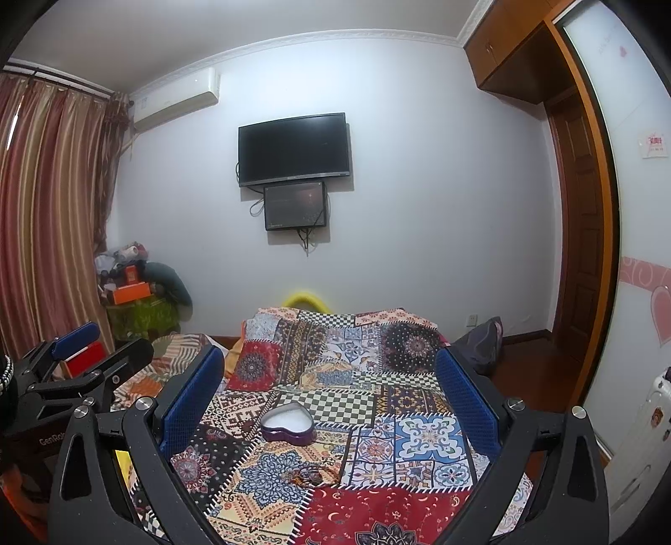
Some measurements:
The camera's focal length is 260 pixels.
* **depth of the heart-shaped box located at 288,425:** 42.2 centimeters
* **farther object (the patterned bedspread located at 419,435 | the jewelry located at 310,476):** the patterned bedspread
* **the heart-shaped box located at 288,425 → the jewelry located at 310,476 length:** 12.7 centimeters
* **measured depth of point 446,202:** 154.8 centimeters
